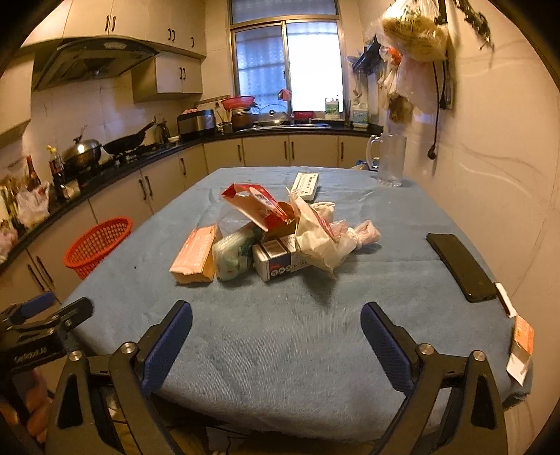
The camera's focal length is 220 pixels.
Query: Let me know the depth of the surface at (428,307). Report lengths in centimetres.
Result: Approximately 20.1 cm.
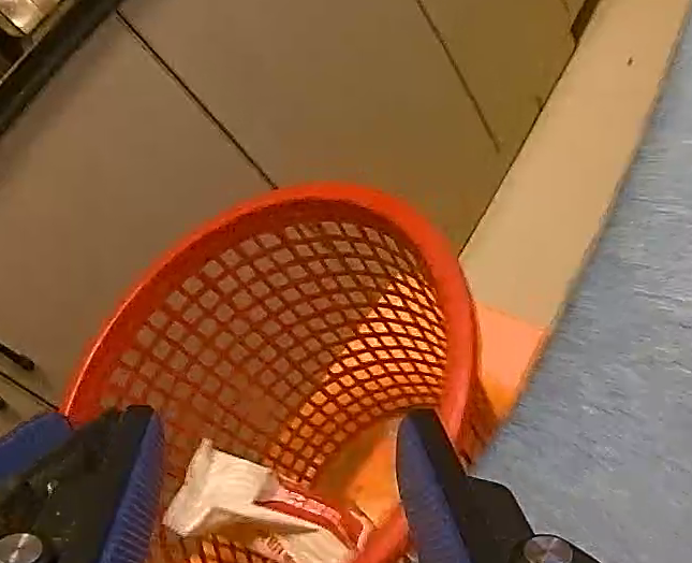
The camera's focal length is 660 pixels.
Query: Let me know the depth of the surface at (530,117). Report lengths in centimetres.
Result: Approximately 125.9 cm.
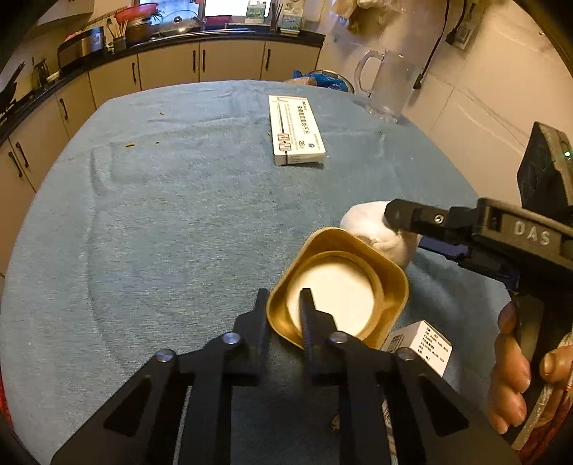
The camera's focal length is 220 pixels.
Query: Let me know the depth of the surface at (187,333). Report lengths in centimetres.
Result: Approximately 11.2 cm.
